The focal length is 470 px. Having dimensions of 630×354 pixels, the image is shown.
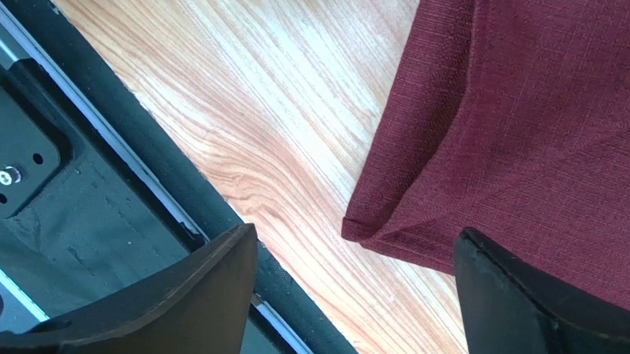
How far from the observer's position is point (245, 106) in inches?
8.92

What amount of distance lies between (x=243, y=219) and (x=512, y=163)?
13.6 cm

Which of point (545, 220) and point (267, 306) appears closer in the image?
point (545, 220)

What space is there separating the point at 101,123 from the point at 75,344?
222 millimetres

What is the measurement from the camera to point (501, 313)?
0.318 feet

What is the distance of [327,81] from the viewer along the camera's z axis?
210mm

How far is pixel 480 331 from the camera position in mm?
114

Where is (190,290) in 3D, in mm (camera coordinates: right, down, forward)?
(-25, 23, 97)

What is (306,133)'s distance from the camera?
0.729 feet

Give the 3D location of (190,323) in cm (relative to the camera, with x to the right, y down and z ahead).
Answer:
(-2.5, 2.9, 9.6)

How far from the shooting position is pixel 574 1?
0.170 meters

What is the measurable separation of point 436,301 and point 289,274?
0.079 meters

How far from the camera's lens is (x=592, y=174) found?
190 millimetres

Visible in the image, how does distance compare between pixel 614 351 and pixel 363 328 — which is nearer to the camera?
pixel 614 351

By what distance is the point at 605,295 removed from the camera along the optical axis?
0.682 feet

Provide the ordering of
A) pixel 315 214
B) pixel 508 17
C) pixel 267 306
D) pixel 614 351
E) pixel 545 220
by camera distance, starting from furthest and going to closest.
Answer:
pixel 267 306, pixel 315 214, pixel 545 220, pixel 508 17, pixel 614 351

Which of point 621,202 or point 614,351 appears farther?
point 621,202

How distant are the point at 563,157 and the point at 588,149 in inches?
0.40

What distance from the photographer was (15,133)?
0.847ft

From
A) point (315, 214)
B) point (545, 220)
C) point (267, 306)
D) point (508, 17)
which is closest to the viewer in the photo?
point (508, 17)

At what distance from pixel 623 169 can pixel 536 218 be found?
0.041m

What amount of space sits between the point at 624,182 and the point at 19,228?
12.66 inches

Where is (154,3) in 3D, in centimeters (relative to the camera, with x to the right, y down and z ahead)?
(-7.3, -7.9, 22.1)
